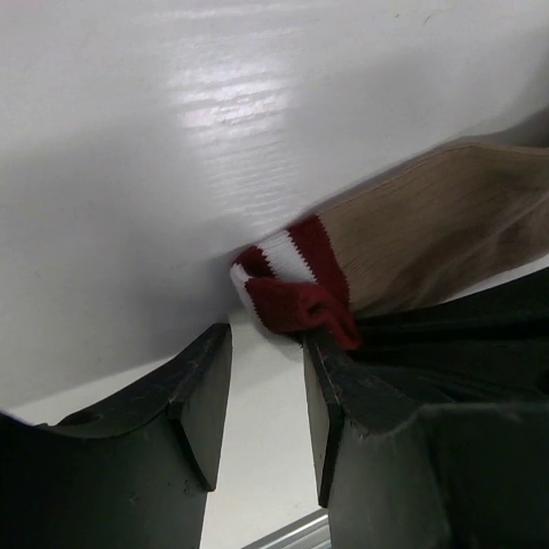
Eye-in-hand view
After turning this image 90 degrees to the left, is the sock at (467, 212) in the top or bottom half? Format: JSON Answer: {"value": "top"}
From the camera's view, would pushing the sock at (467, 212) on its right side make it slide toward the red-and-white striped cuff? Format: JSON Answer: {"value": "yes"}
